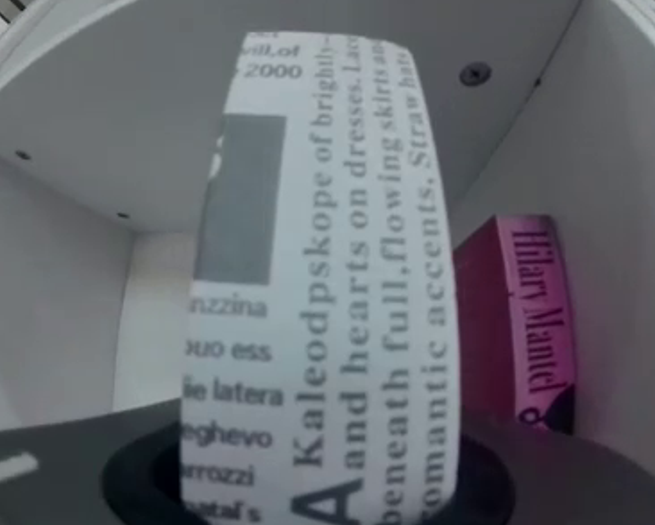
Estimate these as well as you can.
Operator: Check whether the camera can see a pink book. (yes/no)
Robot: Yes
